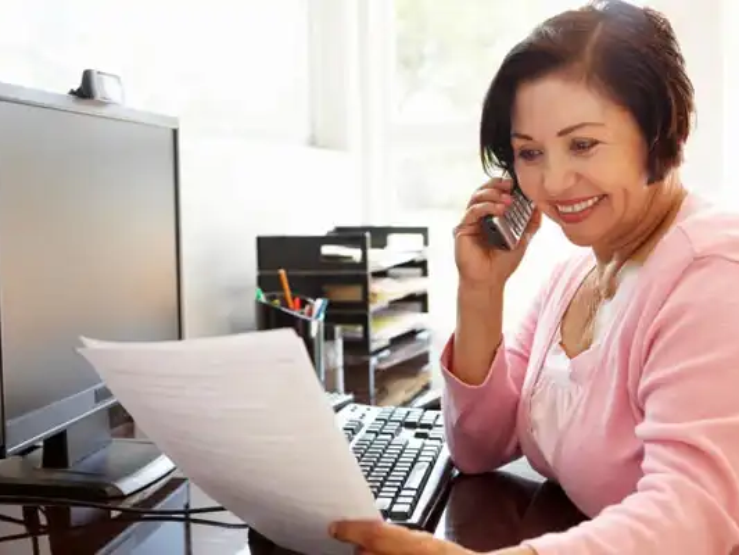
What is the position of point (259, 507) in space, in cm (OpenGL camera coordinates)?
(-8, -16, -67)

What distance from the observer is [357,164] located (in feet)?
8.05

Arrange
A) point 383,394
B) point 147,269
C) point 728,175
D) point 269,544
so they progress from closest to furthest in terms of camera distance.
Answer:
point 269,544 → point 147,269 → point 383,394 → point 728,175

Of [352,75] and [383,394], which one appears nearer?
[383,394]

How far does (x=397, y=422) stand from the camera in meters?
1.18

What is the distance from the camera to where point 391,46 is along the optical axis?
2445 millimetres

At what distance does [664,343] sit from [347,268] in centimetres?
104

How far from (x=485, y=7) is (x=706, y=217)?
1.65 meters

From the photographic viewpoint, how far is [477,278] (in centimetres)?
106

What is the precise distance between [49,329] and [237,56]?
3.58 feet

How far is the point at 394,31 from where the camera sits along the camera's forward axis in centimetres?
244

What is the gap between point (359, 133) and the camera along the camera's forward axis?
8.02 ft

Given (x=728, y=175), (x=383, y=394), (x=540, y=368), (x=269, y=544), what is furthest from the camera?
(x=728, y=175)

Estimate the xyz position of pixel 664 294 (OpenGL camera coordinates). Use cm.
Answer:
(24, -1, -76)

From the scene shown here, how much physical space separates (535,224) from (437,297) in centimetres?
123

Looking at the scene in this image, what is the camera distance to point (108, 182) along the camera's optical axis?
3.49ft

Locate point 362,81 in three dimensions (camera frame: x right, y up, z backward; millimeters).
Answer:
(-18, 511, -2441)

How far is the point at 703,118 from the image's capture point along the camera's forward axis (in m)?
2.05

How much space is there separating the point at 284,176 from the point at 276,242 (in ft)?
1.10

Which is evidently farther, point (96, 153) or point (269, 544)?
point (96, 153)

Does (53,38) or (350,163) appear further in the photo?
(350,163)

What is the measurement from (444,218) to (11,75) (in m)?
1.35

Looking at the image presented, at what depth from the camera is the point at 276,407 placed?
1.81 ft
